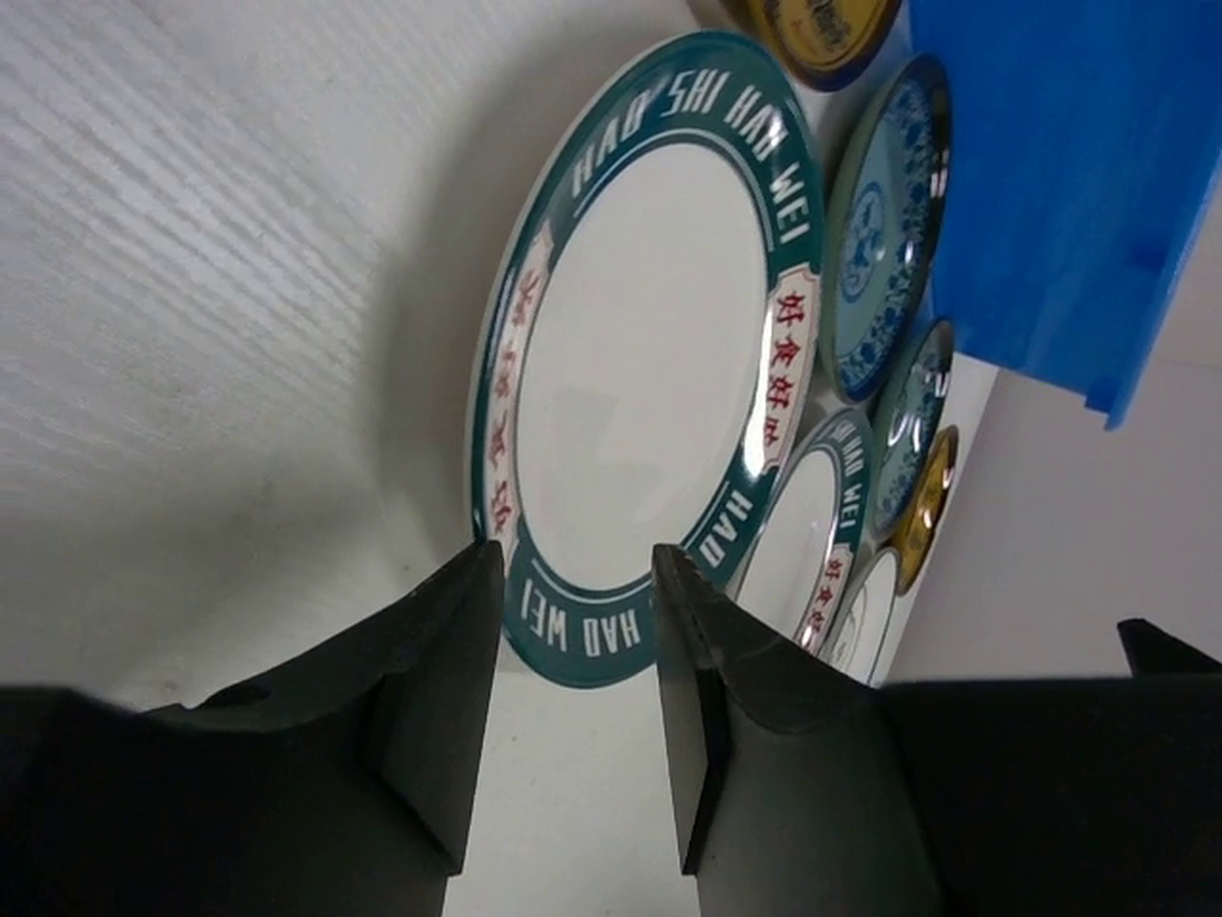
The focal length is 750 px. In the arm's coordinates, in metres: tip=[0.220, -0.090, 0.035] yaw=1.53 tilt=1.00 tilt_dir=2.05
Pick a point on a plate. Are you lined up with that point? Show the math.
Plate: at (888, 191)
Going straight down, the gripper lands at: (482, 508)
Error right in the picture ≈ 0.278 m
Error up in the picture ≈ 0.041 m
Picture right, in the arm's axes = (cos(yaw), sin(yaw)) = (cos(1.53), sin(1.53)) = (0.041, 0.999)
Picture up, in the arm's axes = (-sin(yaw), cos(yaw)) = (-0.999, 0.041)
Move = error right * picture right + error up * picture up = 0.278 * (0.041, 0.999) + 0.041 * (-0.999, 0.041) = (-0.030, 0.279) m
Target = tip + move = (0.220, -0.090) + (-0.030, 0.279) = (0.190, 0.189) m
Distance to move = sqrt((-0.030)^2 + 0.279^2) = 0.281 m
Lined up (within 0.02 m)? 0.281 >= 0.02, so no
